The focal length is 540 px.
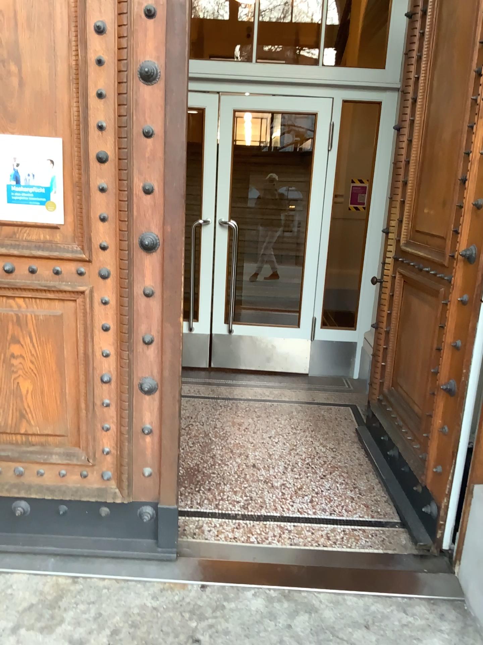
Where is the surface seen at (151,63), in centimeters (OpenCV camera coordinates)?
(-30, -84, 179)

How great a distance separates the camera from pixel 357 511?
266 cm

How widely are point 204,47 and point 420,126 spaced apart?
2.00 metres

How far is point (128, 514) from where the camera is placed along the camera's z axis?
2.27 metres

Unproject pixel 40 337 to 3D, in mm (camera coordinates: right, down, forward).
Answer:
(-785, 87, 2102)

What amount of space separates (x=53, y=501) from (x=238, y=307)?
246 centimetres

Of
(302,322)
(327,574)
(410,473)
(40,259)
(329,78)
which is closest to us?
(40,259)

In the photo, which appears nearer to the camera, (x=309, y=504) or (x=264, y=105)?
(x=309, y=504)

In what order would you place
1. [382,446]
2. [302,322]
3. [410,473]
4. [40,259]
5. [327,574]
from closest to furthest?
[40,259]
[327,574]
[410,473]
[382,446]
[302,322]

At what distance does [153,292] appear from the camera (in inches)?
78.5

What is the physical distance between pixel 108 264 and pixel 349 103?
2.86 meters

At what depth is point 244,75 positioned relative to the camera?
3969mm

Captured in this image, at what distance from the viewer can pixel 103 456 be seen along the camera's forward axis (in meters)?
2.20

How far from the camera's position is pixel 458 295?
218 centimetres

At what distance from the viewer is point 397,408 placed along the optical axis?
9.63ft

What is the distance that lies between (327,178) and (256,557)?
2848 millimetres

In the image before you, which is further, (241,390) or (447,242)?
(241,390)

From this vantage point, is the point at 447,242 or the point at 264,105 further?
the point at 264,105

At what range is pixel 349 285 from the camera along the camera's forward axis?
437 cm

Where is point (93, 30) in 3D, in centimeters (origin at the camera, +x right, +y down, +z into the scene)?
(-49, -95, 179)

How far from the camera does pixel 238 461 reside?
10.1 ft

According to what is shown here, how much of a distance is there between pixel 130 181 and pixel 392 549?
1915mm

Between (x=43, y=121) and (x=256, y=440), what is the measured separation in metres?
2.21
